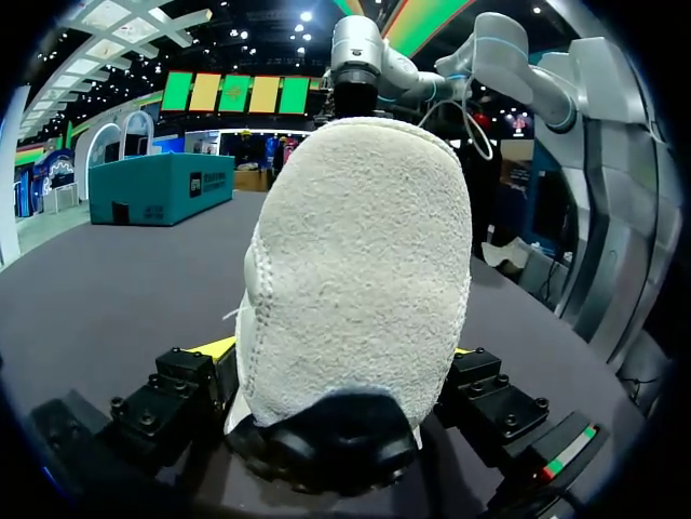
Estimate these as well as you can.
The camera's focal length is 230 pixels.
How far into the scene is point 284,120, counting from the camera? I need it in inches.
about 176.6 inches
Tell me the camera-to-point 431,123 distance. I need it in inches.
about 82.6 inches
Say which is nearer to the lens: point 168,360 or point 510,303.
point 168,360
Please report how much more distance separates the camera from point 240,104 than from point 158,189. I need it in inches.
about 147.8 inches
